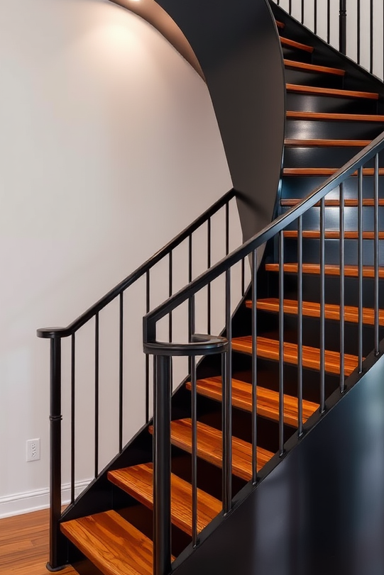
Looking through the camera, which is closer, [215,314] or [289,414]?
[289,414]

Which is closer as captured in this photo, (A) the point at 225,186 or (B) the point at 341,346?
(B) the point at 341,346

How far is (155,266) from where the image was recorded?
4223 mm

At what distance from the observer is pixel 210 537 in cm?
224

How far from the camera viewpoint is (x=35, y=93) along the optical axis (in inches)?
149

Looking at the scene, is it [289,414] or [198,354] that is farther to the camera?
[289,414]

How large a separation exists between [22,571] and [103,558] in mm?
603

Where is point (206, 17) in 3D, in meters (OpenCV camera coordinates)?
(0.08, -1.48, 3.57)

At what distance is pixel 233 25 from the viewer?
3540 mm

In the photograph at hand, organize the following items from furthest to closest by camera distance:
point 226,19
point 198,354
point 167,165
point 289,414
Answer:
point 167,165 > point 226,19 > point 289,414 > point 198,354

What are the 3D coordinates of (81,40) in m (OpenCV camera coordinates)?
(-0.65, -1.46, 3.90)

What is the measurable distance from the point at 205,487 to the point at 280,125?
1.77 metres

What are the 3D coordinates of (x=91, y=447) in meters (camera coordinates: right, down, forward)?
(-0.59, 0.94, 4.13)

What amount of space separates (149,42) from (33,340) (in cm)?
195

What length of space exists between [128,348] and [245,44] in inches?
75.8

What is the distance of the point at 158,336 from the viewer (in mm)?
4287

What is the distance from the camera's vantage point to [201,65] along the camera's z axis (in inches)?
146

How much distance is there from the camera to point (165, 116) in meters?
4.24

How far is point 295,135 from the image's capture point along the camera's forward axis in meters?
3.56

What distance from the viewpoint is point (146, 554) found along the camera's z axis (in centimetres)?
282

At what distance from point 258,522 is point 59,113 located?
2.59 meters

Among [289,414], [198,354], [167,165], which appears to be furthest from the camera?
[167,165]

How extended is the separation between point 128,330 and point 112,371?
27 centimetres
